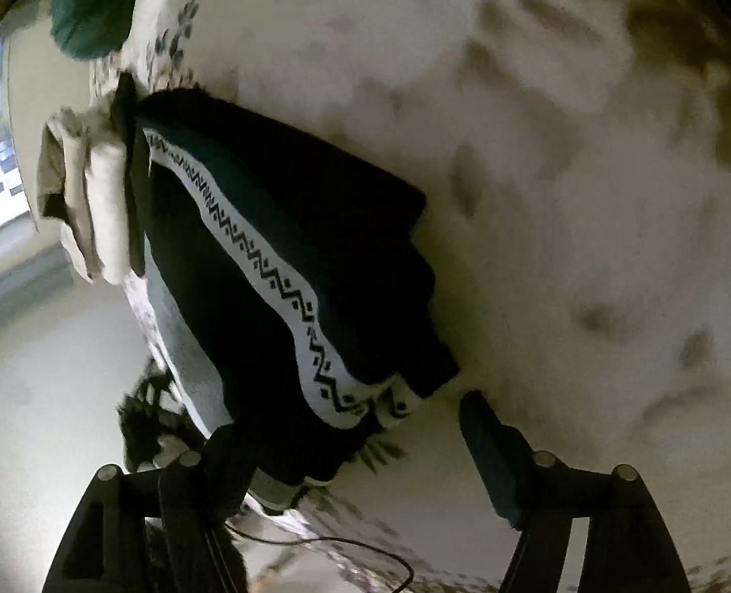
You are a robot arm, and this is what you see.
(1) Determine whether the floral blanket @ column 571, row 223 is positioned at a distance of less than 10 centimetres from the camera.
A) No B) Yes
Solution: B) Yes
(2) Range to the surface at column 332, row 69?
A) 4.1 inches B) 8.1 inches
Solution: A) 4.1 inches
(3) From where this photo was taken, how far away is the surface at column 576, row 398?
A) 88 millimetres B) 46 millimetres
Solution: A) 88 millimetres
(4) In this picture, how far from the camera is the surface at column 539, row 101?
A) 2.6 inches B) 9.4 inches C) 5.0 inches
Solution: A) 2.6 inches
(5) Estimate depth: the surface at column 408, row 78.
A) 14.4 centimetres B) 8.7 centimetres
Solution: B) 8.7 centimetres
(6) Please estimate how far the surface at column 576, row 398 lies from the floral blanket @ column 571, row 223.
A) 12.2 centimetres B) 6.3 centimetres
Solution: B) 6.3 centimetres
